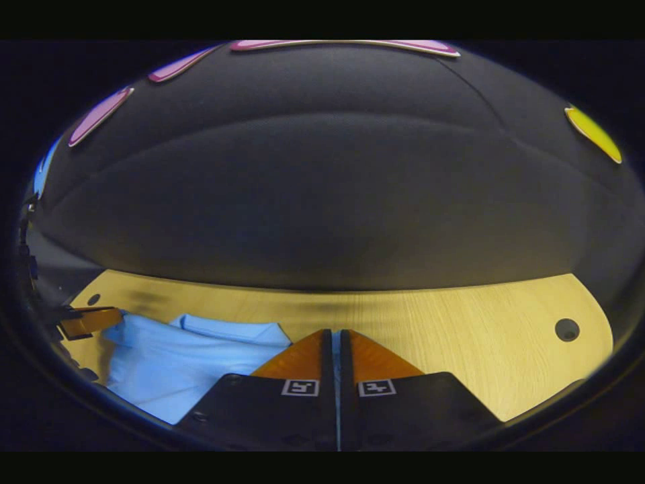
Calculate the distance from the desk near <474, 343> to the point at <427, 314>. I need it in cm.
roughly 8.0 cm

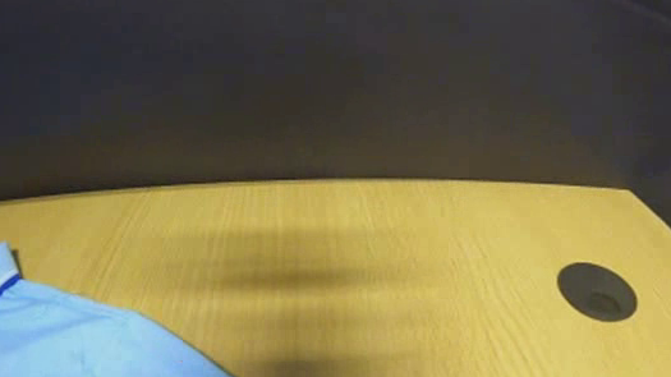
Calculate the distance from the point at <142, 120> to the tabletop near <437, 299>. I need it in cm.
roughly 22.7 cm

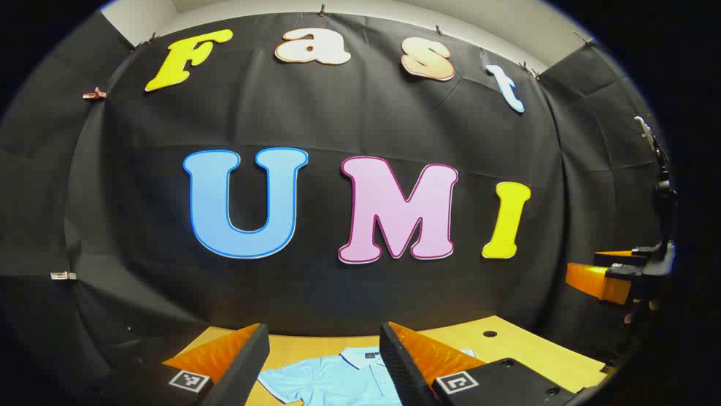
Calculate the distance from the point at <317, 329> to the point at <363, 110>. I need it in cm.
roughly 75.2 cm

